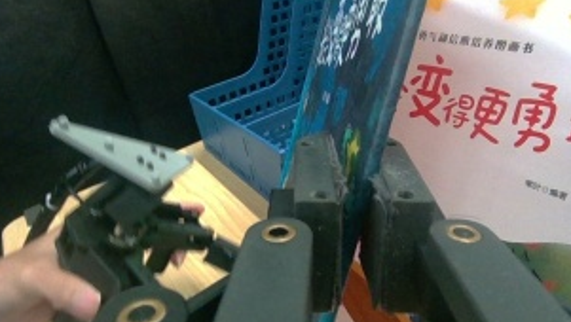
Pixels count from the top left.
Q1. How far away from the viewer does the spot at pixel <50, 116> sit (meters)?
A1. ~1.147 meters

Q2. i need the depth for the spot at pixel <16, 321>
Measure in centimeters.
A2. ~29.9 centimeters

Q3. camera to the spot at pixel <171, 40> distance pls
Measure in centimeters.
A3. ~126.9 centimeters

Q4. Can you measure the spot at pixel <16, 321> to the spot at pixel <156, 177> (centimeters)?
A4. ~14.4 centimeters

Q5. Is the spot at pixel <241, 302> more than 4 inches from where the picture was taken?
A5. no

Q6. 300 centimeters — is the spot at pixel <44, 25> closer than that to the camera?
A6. yes

